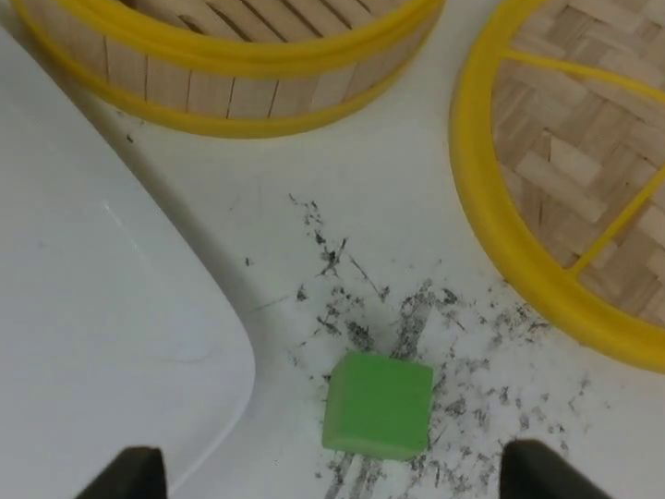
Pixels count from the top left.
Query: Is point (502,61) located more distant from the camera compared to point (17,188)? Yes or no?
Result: Yes
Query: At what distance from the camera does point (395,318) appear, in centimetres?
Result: 37.8 cm
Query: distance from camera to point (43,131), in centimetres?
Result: 37.0 cm
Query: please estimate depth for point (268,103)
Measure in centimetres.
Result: 36.9 cm
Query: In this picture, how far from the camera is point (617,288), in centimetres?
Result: 38.2 cm
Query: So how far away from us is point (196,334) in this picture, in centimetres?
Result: 35.0 cm
